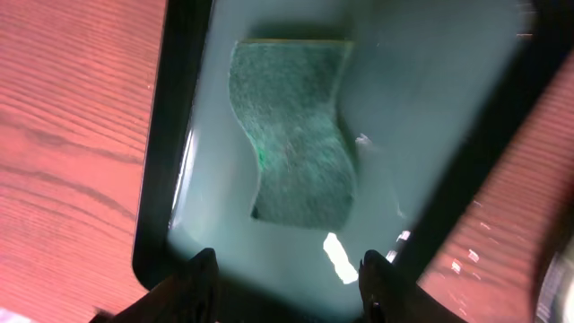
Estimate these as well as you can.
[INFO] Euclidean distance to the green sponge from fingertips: 4 inches
